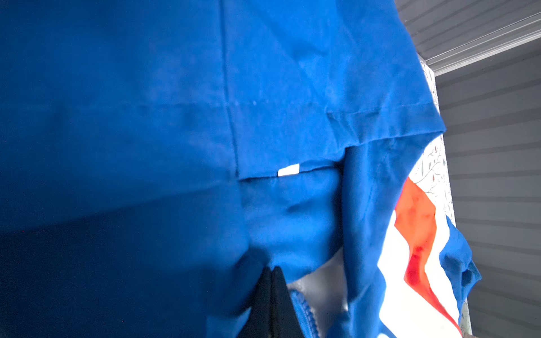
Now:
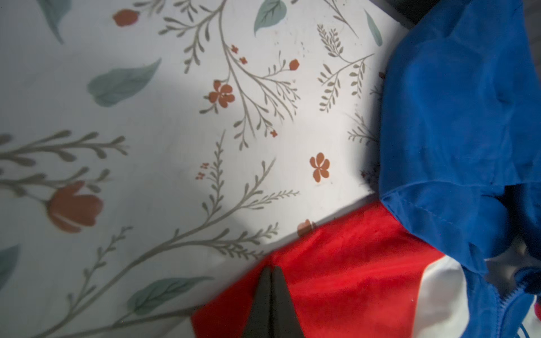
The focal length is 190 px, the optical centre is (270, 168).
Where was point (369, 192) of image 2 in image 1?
out of view
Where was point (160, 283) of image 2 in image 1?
out of view
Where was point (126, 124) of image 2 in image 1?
out of view
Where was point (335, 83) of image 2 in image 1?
out of view
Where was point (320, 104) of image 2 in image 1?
out of view
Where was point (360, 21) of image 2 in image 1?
out of view
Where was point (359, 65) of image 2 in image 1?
out of view
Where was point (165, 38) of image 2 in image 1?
out of view
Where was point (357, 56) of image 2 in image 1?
out of view
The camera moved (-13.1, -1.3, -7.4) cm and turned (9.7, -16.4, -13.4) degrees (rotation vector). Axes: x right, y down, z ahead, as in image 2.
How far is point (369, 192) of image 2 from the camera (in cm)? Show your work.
In image 1: out of view, so can't triangulate
Depth ≈ 13.8 cm
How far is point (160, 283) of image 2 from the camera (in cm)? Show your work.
In image 1: out of view, so can't triangulate
Depth ≈ 7.9 cm
